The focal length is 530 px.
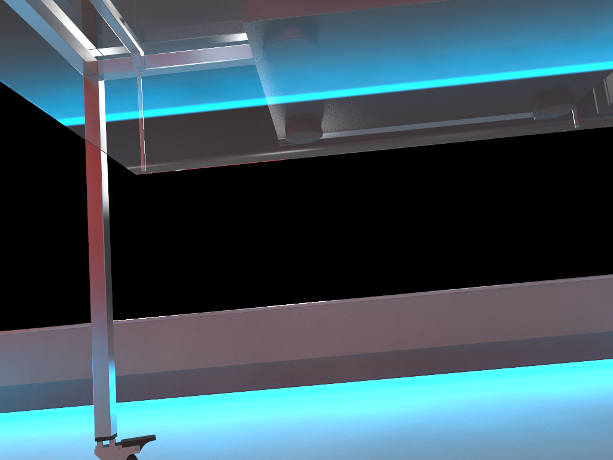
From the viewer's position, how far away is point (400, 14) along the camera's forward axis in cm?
45

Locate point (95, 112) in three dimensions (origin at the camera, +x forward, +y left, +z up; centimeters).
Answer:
(60, 24, 13)

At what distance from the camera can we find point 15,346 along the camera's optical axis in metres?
1.52

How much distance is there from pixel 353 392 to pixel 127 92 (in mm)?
1123

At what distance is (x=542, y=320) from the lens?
1465 mm

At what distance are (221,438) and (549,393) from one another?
0.72m

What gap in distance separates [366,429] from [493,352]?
0.80 metres

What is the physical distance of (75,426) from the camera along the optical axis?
52.4 inches

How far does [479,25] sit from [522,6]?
0.04 meters

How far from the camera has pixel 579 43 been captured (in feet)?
1.77

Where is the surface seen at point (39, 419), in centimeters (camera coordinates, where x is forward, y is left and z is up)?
(148, 75, -53)

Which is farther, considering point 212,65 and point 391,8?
point 212,65

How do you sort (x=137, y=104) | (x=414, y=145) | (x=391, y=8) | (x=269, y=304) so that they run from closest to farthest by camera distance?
1. (x=391, y=8)
2. (x=137, y=104)
3. (x=414, y=145)
4. (x=269, y=304)

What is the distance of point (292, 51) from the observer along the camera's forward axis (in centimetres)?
50

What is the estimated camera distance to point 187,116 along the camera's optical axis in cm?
64

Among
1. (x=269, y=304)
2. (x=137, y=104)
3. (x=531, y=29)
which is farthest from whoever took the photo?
(x=269, y=304)

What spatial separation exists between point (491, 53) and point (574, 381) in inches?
41.6

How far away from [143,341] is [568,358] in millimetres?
1279

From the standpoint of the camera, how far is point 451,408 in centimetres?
112

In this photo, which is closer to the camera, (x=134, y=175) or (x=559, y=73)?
(x=559, y=73)

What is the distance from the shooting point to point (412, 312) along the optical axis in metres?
1.48

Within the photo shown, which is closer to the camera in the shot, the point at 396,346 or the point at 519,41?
the point at 519,41

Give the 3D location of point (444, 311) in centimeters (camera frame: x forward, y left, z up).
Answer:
(148, -38, -23)
